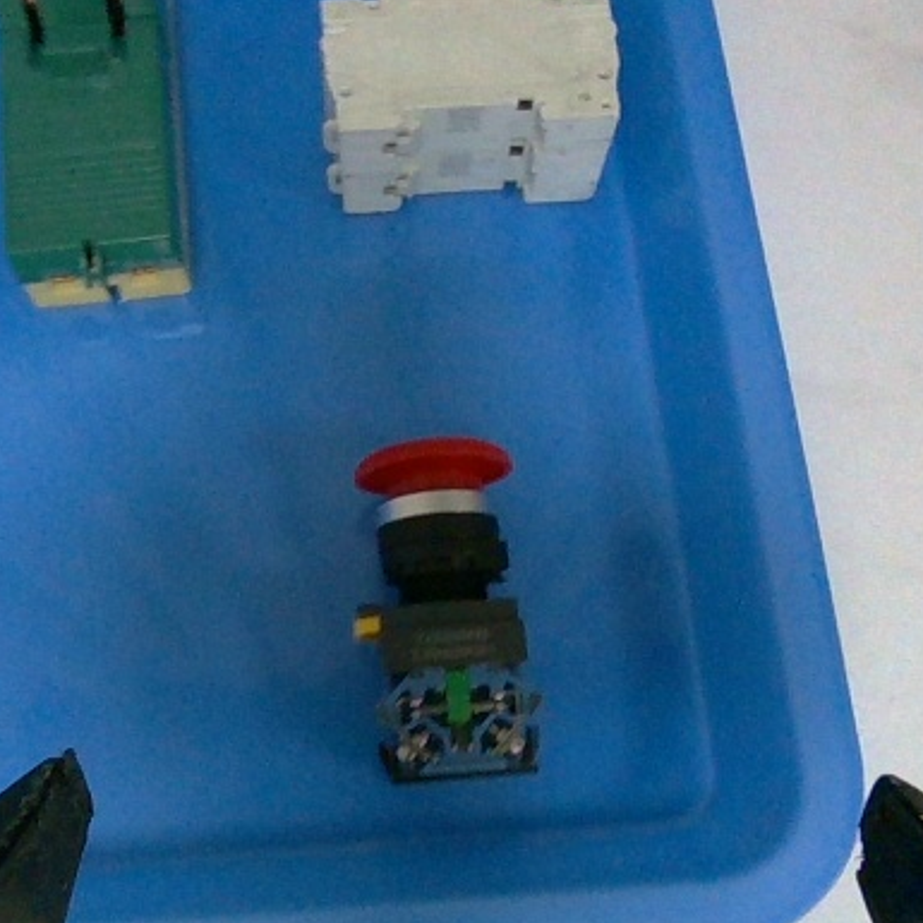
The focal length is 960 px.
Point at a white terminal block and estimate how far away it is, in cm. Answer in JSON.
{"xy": [466, 82], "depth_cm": 24.3}
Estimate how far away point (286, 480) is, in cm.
25.3
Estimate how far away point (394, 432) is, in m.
0.26
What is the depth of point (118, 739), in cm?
23.6
